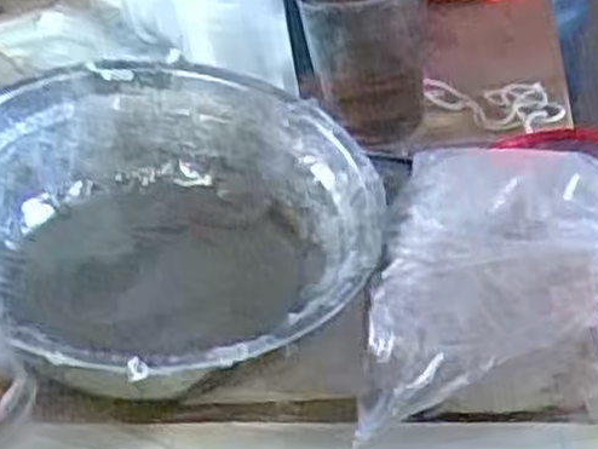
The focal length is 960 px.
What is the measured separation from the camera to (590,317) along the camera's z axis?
426mm

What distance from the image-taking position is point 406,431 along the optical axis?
44.8cm

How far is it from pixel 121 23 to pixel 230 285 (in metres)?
0.266

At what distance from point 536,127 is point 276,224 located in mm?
213

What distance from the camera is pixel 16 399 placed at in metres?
0.479

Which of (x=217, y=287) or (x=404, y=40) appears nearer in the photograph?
(x=217, y=287)

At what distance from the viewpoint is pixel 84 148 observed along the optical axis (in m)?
0.573

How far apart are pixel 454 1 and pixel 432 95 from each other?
163mm

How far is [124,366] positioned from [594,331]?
20.8 cm

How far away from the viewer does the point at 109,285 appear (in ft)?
1.826

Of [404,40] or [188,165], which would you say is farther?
[404,40]

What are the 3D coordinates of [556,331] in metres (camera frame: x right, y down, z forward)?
(0.115, 0.048, 0.424)

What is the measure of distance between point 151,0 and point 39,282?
0.855 ft

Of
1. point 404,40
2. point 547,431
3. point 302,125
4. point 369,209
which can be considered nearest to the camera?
point 547,431

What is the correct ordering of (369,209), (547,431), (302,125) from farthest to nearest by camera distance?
(302,125) > (369,209) > (547,431)

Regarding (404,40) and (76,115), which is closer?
(76,115)

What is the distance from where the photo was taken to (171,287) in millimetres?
556

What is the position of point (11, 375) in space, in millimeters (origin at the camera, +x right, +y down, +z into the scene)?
(-139, 74, 474)

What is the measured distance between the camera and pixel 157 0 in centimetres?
70.9

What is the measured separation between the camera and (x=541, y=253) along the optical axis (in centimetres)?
45.2

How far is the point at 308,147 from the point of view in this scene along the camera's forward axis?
560 millimetres

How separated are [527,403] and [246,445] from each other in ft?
0.447

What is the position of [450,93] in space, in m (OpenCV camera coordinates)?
(0.112, -0.097, 0.709)
